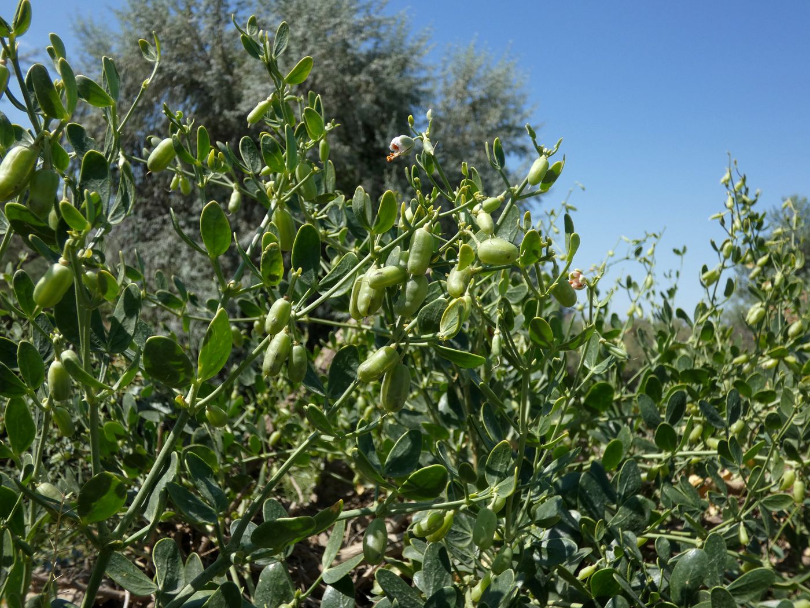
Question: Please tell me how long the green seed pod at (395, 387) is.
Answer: 23 millimeters

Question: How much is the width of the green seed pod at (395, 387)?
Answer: 13 millimeters

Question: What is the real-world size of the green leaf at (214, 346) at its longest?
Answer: 33 millimeters

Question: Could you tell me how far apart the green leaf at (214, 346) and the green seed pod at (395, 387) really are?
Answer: 84 millimeters

